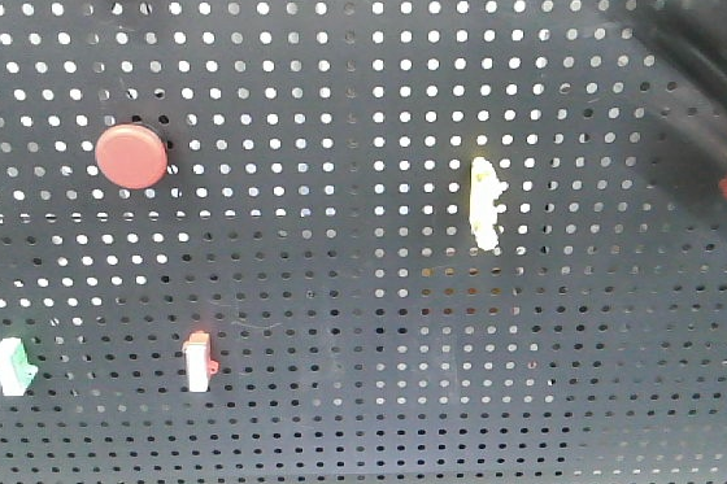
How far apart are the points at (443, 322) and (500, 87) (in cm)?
16.9
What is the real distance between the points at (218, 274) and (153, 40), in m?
0.15
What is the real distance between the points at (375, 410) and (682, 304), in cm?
23.5
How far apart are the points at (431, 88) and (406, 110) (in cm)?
2.0
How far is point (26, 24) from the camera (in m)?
0.35
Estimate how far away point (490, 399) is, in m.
0.48
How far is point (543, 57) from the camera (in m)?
0.37
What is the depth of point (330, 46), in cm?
36.3
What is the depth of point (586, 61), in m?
0.37
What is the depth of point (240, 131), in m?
0.38
